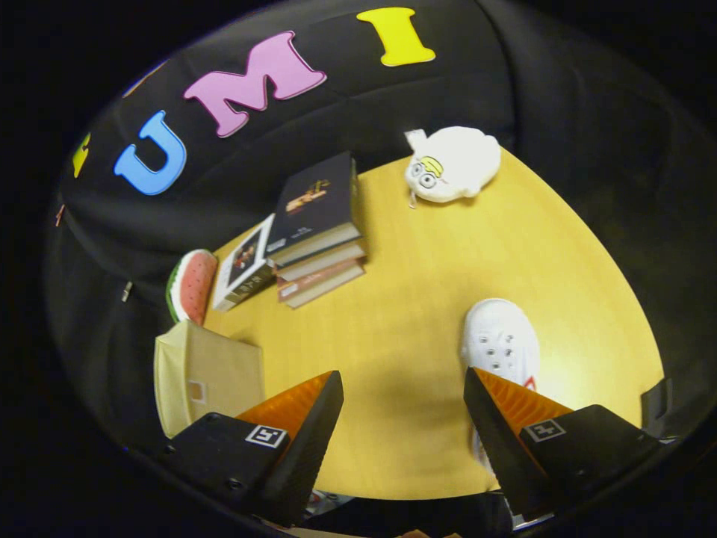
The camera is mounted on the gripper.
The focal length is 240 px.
[INFO] depth reading for point (431,341) (meters): 0.31
[INFO] point (281,373) camera range (meters): 0.40
[INFO] point (511,139) behind point (261,242) (depth) (meters): 0.17
[INFO] distance camera to point (223,327) (meters): 0.58
[INFO] deeper object, point (331,252) vs point (381,450): point (331,252)
[INFO] Euclidean distance point (431,341) to point (331,252) (meters): 0.22
[INFO] point (261,242) ↔ point (381,450) distance (meters): 0.52
